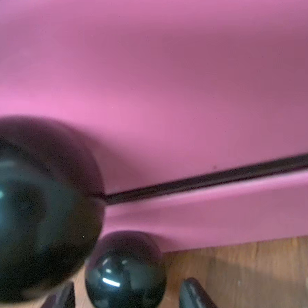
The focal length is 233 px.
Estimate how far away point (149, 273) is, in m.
0.078
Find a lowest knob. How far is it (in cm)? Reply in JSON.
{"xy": [125, 277], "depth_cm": 7.6}
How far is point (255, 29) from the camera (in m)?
0.040
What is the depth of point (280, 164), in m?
0.062
